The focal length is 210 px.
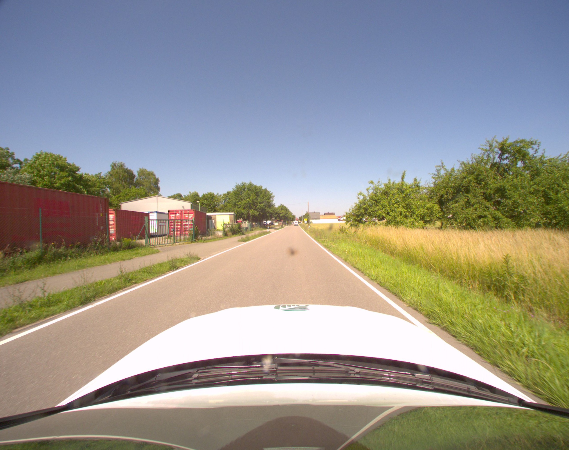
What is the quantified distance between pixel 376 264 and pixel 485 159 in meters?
17.5

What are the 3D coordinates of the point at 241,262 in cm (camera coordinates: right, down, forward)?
(-189, 154, 857)

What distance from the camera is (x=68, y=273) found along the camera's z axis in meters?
6.90

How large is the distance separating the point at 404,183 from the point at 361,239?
6475mm

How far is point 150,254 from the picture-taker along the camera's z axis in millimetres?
11177

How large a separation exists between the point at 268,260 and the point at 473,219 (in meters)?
16.7

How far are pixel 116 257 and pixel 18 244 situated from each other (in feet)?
9.19

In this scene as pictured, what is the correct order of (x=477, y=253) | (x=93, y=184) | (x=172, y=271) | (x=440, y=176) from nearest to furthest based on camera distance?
(x=477, y=253), (x=172, y=271), (x=440, y=176), (x=93, y=184)

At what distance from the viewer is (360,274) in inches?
250

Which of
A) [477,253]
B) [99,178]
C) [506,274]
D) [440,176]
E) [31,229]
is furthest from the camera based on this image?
[99,178]

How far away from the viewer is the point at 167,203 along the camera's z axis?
98.8ft

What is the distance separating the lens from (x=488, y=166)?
16451 mm

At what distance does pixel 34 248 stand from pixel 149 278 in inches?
229

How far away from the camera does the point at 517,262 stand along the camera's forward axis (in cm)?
449

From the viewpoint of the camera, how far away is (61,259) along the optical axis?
26.6ft

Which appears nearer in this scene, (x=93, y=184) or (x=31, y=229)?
(x=31, y=229)

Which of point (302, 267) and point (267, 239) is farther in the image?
point (267, 239)

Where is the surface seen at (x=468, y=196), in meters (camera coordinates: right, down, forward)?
(13.72, -2.00, 16.21)

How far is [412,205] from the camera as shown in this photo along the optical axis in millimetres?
16342

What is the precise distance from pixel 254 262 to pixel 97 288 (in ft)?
15.5

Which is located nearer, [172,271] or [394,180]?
[172,271]

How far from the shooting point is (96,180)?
47.6m

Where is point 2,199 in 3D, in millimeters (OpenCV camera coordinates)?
(-9630, -795, 7159)
